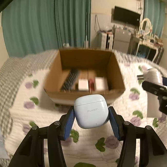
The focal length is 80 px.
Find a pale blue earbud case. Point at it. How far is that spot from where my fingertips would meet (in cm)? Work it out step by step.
Where the fingertips would meet: pixel (91, 108), depth ≈ 13.1 cm
Pale blue earbud case: pixel (91, 112), depth ≈ 9.3 cm
Ahead = object depth - fingertip depth = 9.3 - 13.1 = -3.8 cm
Right of the fingertips ≈ 0.0 cm
Down from the fingertips ≈ -0.6 cm
Distance = √(ahead² + right² + down²) = √((-3.8)² + 0.0² + (-0.6)²) = 3.8 cm
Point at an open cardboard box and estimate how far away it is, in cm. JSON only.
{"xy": [81, 60], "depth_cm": 32.5}
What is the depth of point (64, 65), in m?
0.336
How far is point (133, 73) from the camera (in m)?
0.372
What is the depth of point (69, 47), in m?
1.400
